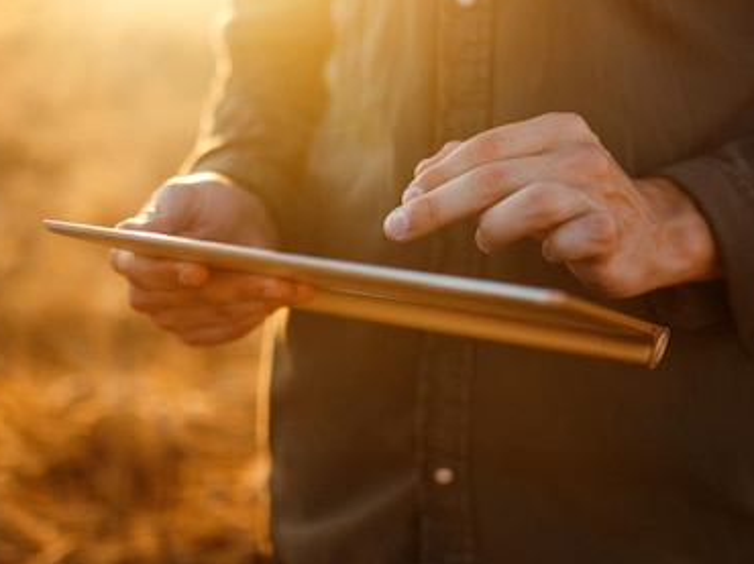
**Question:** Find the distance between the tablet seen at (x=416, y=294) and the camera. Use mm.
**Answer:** 369

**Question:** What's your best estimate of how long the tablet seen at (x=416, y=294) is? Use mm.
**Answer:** 221

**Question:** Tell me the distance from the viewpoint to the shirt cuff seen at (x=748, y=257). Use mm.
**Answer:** 467

